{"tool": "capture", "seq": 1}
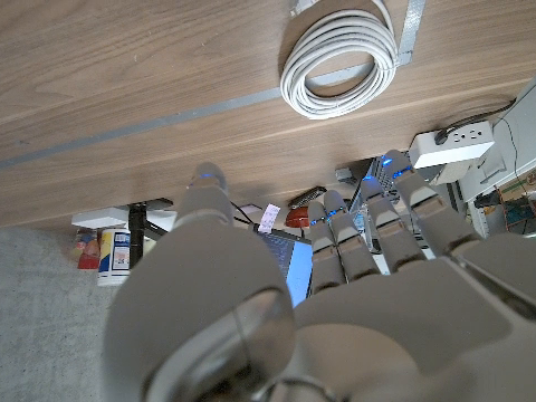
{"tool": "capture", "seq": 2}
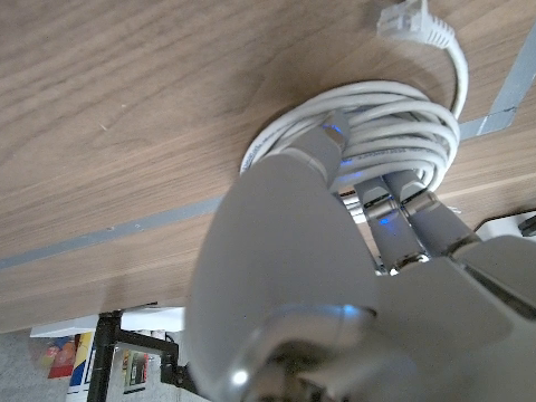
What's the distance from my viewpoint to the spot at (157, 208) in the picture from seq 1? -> 86.1 centimeters
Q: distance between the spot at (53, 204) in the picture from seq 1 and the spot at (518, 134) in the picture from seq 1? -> 204.0 centimeters
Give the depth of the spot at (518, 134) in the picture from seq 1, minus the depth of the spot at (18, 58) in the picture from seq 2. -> 108.8 centimeters
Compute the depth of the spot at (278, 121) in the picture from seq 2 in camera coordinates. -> 14.4 centimeters
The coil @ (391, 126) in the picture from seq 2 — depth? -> 12.7 centimeters
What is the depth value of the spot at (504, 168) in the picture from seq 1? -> 133.7 centimeters
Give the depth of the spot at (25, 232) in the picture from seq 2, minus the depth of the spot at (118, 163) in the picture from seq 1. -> -29.2 centimeters
